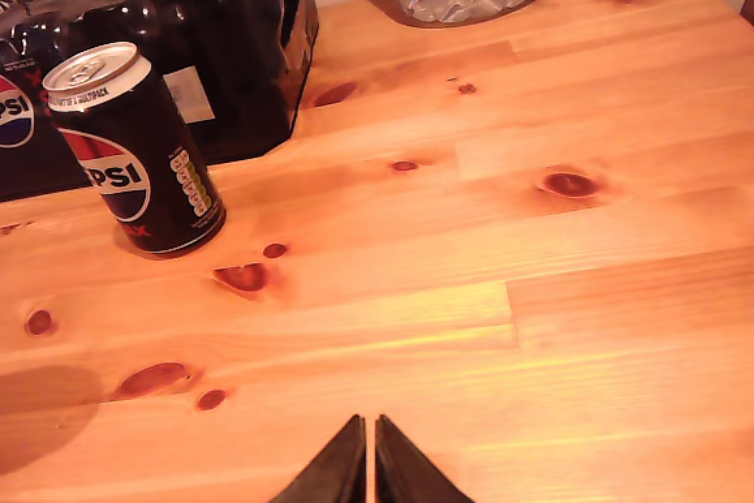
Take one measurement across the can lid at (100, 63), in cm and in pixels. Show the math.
Physical size ≈ 5.4 cm
Opposite edges: (44, 88), (137, 48)
Size in pixels = √((137 − 44)² + (88 − 48)²) = 101 px
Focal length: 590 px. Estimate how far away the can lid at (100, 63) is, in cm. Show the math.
Distance from the camera = focal length × physical size ÷ size in pixels = 590 × 5.4 ÷ 101 = 31.5 cm
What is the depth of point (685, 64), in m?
0.40
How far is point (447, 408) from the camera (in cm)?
25.7
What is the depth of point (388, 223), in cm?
35.7
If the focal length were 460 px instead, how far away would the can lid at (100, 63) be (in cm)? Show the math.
Distance from the camera = focal length × physical size ÷ size in pixels = 460 × 5.4 ÷ 101 = 24.6 cm
